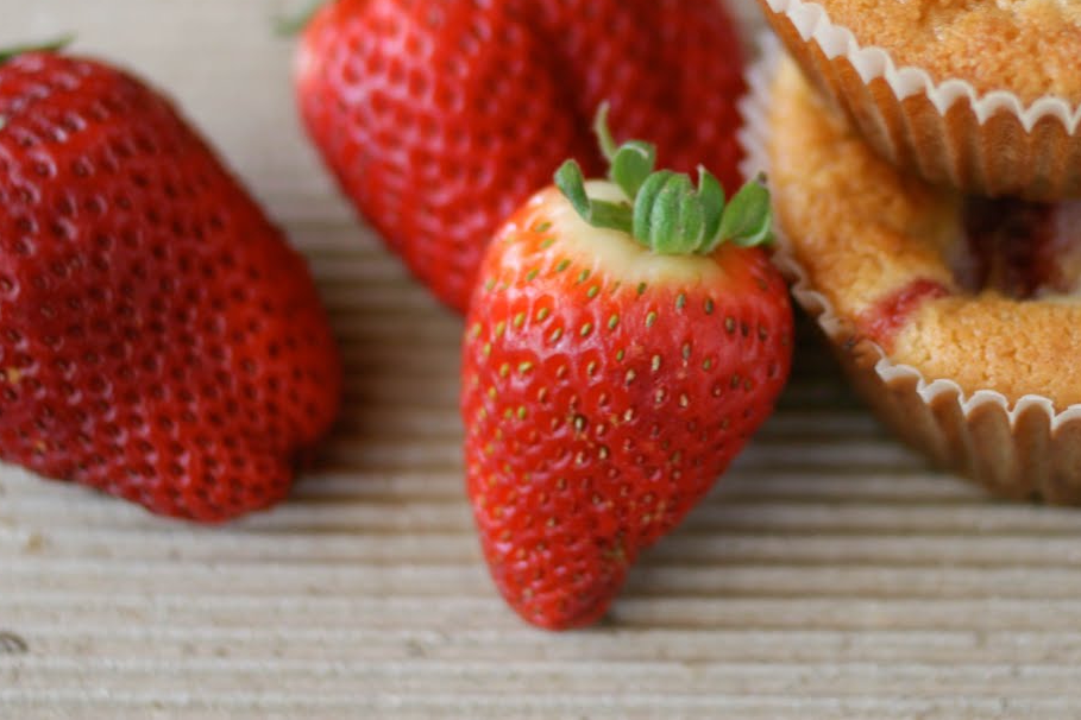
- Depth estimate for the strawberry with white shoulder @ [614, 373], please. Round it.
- About 10 inches.
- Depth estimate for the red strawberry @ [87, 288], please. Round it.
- About 11 inches.
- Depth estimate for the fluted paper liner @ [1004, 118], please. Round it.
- About 10 inches.
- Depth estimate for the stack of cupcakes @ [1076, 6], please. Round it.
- About 10 inches.
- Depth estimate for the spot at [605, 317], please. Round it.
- About 10 inches.
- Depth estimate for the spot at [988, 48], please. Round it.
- About 10 inches.
